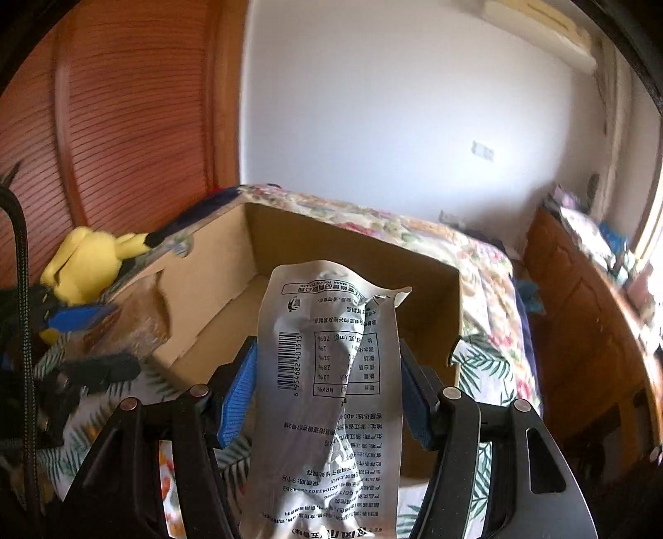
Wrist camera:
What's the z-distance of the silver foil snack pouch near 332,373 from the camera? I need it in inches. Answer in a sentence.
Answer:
The depth of the silver foil snack pouch near 332,373 is 3.6 inches.
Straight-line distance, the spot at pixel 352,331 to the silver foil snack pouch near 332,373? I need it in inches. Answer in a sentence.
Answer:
distance from the spot at pixel 352,331 to the silver foil snack pouch near 332,373 is roughly 0.7 inches
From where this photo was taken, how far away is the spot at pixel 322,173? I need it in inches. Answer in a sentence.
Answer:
The spot at pixel 322,173 has a depth from the camera of 76.5 inches.
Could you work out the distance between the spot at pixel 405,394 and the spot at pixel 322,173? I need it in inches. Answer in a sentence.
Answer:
As the crow flies, the spot at pixel 405,394 to the spot at pixel 322,173 is 80.7 inches.
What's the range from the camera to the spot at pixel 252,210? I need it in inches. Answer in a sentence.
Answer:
Seen from the camera, the spot at pixel 252,210 lies at a depth of 13.4 inches.
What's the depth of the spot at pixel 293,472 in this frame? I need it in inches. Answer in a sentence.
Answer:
Seen from the camera, the spot at pixel 293,472 lies at a depth of 2.8 inches.
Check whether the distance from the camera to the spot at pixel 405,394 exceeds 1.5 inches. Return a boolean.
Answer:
True
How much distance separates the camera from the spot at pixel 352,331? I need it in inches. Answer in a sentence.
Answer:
Seen from the camera, the spot at pixel 352,331 lies at a depth of 3.9 inches.
